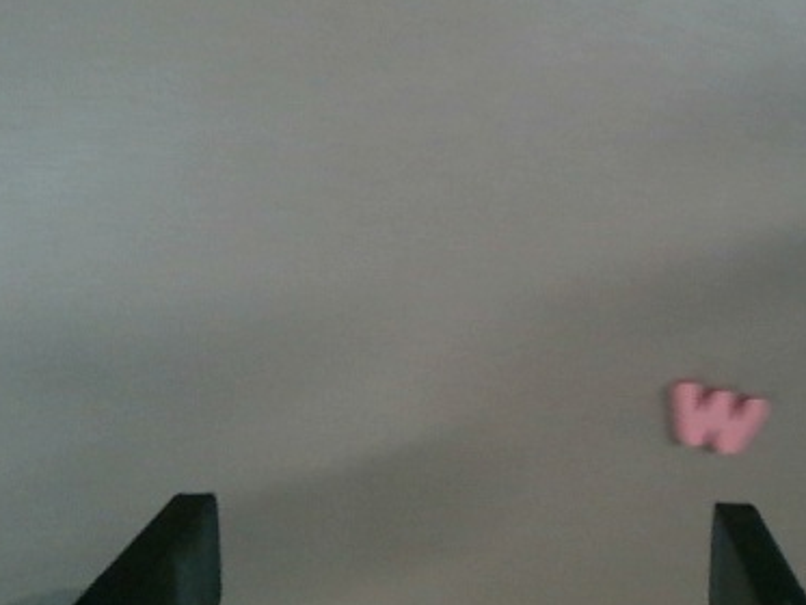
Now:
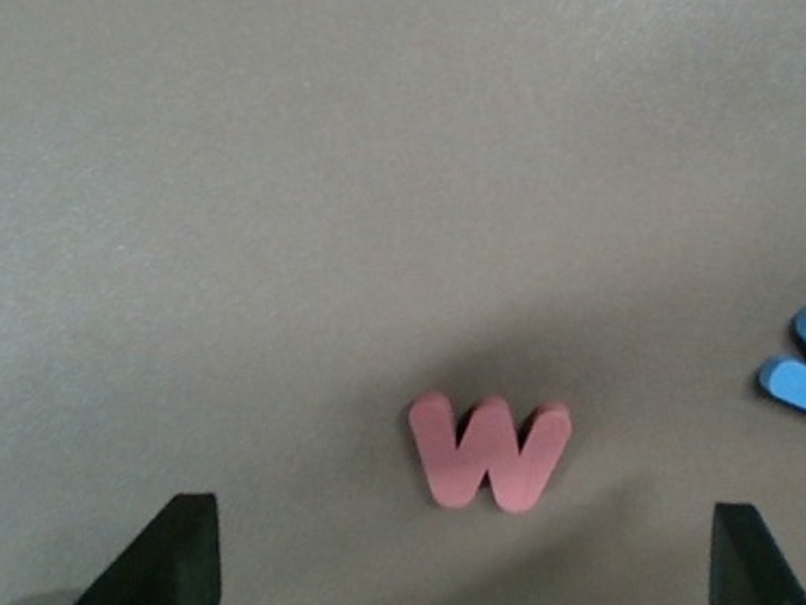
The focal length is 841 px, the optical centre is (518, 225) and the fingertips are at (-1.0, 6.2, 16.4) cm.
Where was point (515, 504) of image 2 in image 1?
[727, 449]
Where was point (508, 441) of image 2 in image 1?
[728, 412]
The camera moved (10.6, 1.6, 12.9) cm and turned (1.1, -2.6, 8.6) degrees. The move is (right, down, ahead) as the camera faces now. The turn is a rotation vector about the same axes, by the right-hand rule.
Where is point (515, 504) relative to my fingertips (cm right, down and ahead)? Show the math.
Match in image 1: (727, 449)
Lens distortion: small
Without the rotation = (727, 449) rotated by (-1.1, 2.6, -8.6) degrees = (802, 432)
Parallax in x = 802 − 515 = 287 px
Pixels from centre = 802 − 518 = 284 px
Depth = (focal length × move right − pixels from centre × move ahead) / parallax = (841 × 10.6 − 284 × 12.9) / 287 = (8914.6 − 3663.6) / 287 = 5251 / 287 = 18.3 cm
Right of the camera = (x − centre x) × depth / focal length = (515 − 518) × 18.3 / 841 = -0.1 cm
Down from the camera = (y − centre y) × depth / focal length = (504 − 225) × 18.3 / 841 = 6.1 cm
From the fingertips = (right, down, depth) − fingertips = (-0.1, 6.1, 18.3) − (-1.0, 6.2, 16.4) = (0.9, -0.1, 1.9) cm
If I closed now, would that point be between the fingertips? no
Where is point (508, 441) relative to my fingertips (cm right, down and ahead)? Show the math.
Match in image 1: (728, 412)
Lens distortion: small
Without the rotation = (728, 412) rotated by (-1.1, 2.6, -8.6) degrees = (797, 395)
Parallax in x = 797 − 508 = 289 px
Pixels from centre = 797 − 518 = 279 px
Depth = (focal length × move right − pixels from centre × move ahead) / parallax = (841 × 10.6 − 279 × 12.9) / 289 = (8914.6 − 3599.1) / 289 = 5315.5 / 289 = 18.4 cm
Right of the camera = (x − centre x) × depth / focal length = (508 − 518) × 18.4 / 841 = -0.2 cm
Down from the camera = (y − centre y) × depth / focal length = (441 − 225) × 18.4 / 841 = 4.7 cm
From the fingertips = (right, down, depth) − fingertips = (-0.2, 4.7, 18.4) − (-1.0, 6.2, 16.4) = (0.8, -1.5, 2.0) cm
If I closed now, would that point be between the fingertips? no
